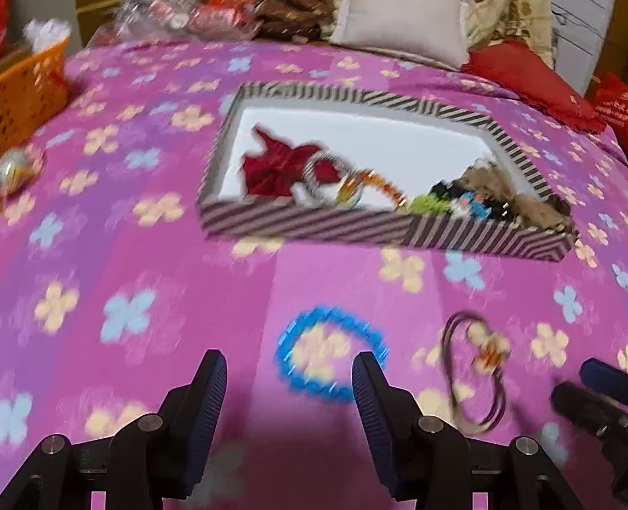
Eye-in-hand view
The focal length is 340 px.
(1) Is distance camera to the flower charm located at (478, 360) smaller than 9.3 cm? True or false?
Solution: false
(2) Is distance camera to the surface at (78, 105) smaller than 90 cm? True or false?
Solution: true
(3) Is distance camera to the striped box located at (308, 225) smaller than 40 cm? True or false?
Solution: true
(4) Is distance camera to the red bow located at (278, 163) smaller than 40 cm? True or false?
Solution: true
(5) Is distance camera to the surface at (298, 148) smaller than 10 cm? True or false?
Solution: false
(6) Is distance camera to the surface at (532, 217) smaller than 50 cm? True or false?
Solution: true
